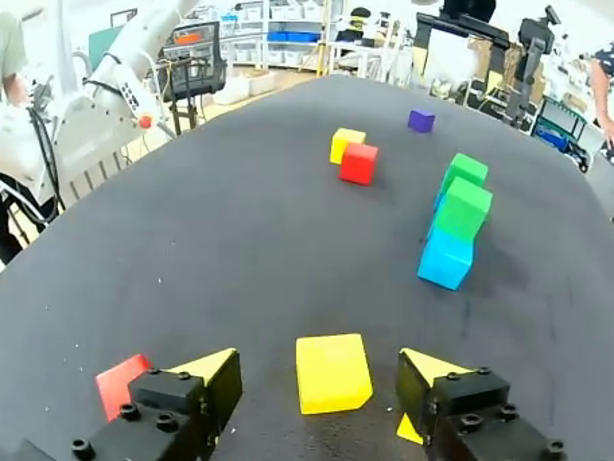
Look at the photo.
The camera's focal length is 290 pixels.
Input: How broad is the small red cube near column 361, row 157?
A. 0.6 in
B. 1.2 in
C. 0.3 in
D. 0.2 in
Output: B
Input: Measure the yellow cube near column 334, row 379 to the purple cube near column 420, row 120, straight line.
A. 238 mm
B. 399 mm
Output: B
